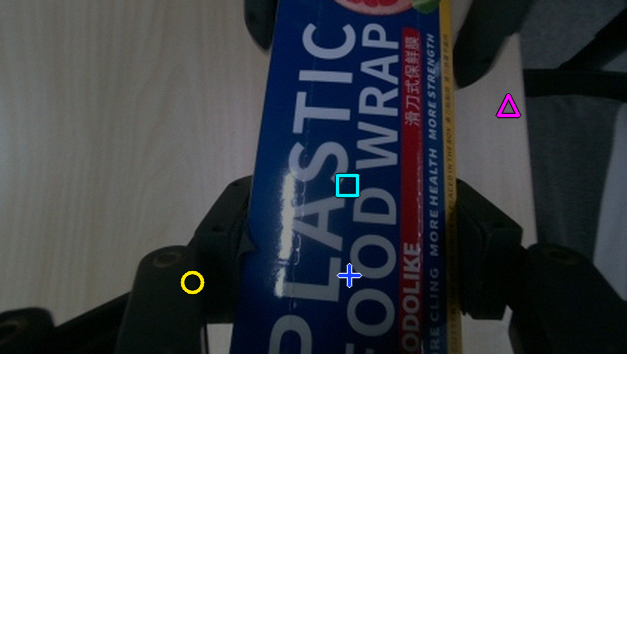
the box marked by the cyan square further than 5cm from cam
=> yes
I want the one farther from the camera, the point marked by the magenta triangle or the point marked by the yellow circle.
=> The point marked by the magenta triangle, I'd say.
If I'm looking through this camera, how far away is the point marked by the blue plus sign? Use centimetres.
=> Roughly 7.4cm.
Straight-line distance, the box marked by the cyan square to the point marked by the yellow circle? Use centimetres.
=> roughly 4.0cm
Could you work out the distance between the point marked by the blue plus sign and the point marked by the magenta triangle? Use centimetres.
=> They're about 21.4cm apart.
